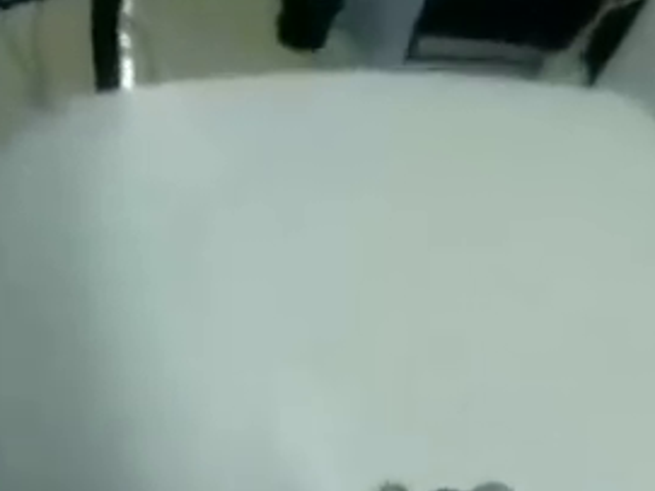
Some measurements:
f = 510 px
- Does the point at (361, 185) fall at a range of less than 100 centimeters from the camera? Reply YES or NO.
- YES
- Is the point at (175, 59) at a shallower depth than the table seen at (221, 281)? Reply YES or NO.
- NO
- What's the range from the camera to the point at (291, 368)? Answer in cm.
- 28.8 centimeters
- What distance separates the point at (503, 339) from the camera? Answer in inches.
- 13.0 inches
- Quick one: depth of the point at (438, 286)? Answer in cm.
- 35.2 centimeters
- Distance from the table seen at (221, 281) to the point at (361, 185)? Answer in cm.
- 14.6 centimeters
